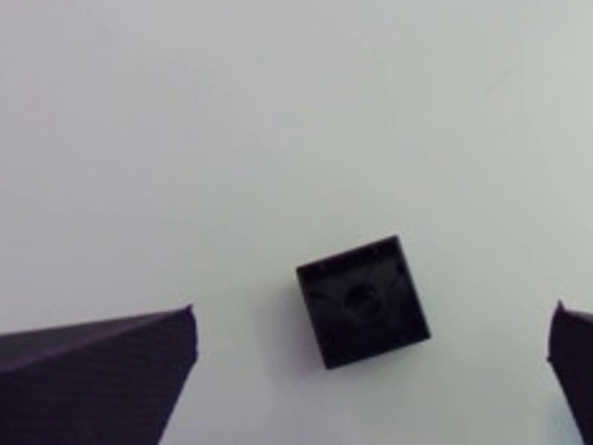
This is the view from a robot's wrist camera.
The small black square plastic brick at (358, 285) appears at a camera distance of 16.2cm.
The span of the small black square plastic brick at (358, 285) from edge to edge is 3.1cm.
